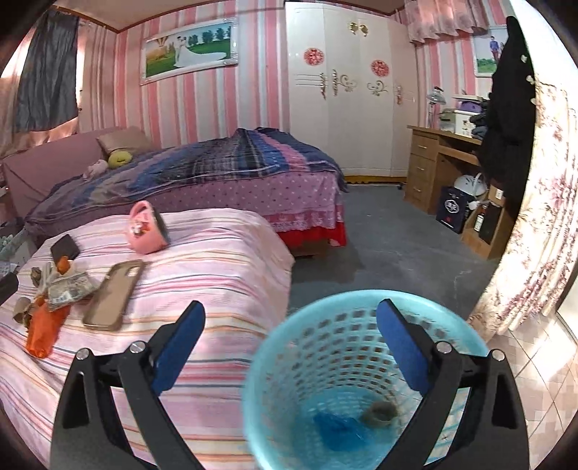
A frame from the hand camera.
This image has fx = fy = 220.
Q: For my depth test, please say which of pixel x=414, y=270 and pixel x=412, y=111 is the farther object.
A: Pixel x=412, y=111 is farther.
Q: Does the gap between the lens and pixel x=406, y=300 exceed 10 cm? (yes/no)
A: yes
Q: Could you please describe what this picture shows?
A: It shows a bedroom with beds, a wardrobe and a wooden desk, seen past two black gripper fingers, with a plastic basket and a striped cloth holding small items in the foreground.
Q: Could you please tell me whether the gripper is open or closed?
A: It is open.
Q: Give me the range from the camera to the light blue plastic basket @ x=296, y=347.
A: Approximately 22.3 cm.
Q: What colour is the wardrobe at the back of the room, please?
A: The wardrobe is white.
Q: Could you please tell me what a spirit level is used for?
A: A spirit level is used to check whether a surface is perfectly horizontal or vertical.
